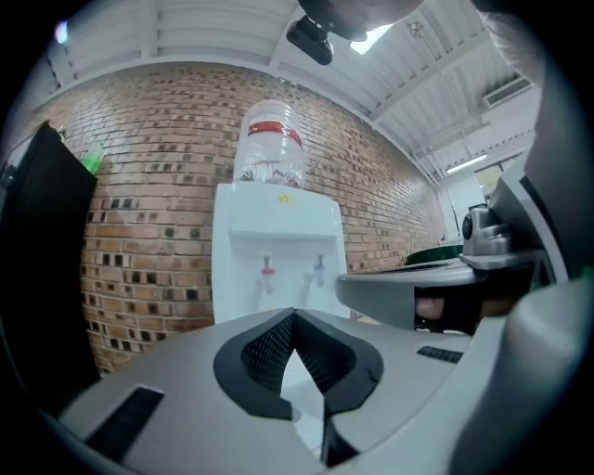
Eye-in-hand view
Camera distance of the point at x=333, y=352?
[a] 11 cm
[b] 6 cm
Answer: [b] 6 cm
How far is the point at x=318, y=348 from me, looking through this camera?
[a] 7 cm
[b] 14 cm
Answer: [a] 7 cm
